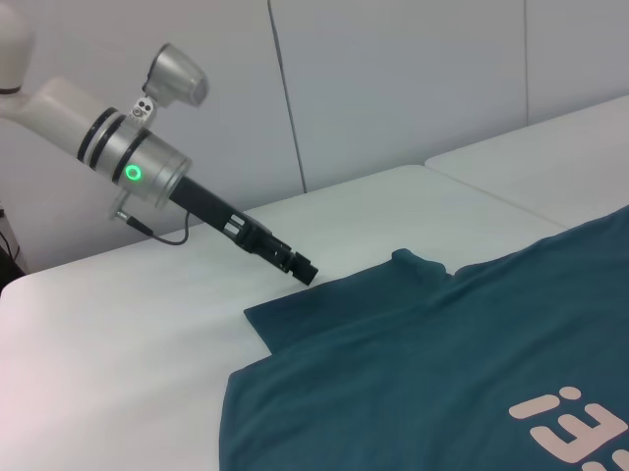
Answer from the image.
[request] So how far away from us is point (57, 150) in this picture? No need to be exact. Write numbers in words.
[reply] Seven hundred fifty-nine millimetres
[request] Camera-to-point (552, 456) range? No need to be exact. Write numbers in words.
[reply] Three hundred sixty-one millimetres
[request] Find the depth of point (193, 388). No need to be exact. Write numbers in words.
[reply] Four hundred eighty-nine millimetres
[request] From where this photo was taken, how far away is point (413, 287)? No need to be exact. Write numbers in words.
[reply] Five hundred sixty-eight millimetres
[request] What's the depth to point (49, 357)? No need to be exact. Write numbers in words.
[reply] Five hundred seventy millimetres
